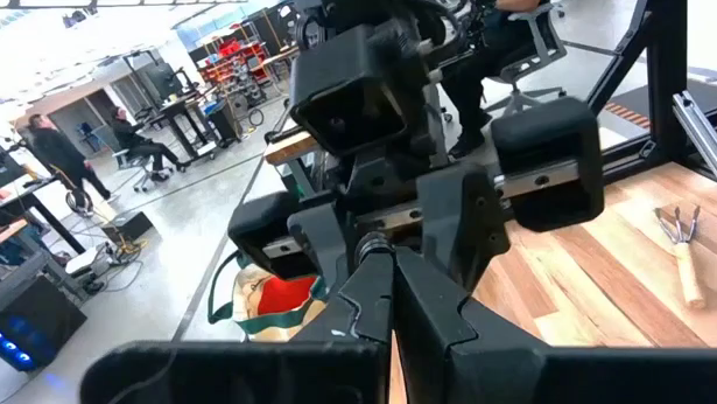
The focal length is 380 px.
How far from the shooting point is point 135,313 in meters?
2.81

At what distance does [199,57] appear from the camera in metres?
5.43

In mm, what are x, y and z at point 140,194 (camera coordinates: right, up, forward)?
(-3281, 114, 5625)

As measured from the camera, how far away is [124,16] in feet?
15.50

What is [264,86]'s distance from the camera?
18.989 ft

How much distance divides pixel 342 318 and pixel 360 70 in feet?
0.39

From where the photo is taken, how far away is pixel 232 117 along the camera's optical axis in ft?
19.12

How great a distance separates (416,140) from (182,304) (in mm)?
2862

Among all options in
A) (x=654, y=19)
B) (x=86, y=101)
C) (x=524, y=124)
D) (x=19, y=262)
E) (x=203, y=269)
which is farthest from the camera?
(x=86, y=101)

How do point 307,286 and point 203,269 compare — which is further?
point 203,269

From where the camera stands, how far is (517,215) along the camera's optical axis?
0.623ft

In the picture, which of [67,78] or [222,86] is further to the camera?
[222,86]

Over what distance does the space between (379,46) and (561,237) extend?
508 mm

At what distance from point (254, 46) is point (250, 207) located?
598.0 centimetres

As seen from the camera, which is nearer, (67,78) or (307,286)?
(307,286)

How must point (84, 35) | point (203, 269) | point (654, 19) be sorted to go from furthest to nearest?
point (84, 35) → point (203, 269) → point (654, 19)

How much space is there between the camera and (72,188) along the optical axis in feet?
13.67

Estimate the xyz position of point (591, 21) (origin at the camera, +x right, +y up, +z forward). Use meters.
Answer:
(2.553, 1.972, 4.121)

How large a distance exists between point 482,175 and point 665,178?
59.3cm

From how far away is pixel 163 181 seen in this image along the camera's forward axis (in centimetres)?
581.1

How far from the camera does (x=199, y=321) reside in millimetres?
2353

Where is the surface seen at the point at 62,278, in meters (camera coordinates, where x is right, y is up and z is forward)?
(-2.619, -0.675, 3.276)

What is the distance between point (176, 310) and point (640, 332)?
2.78 m
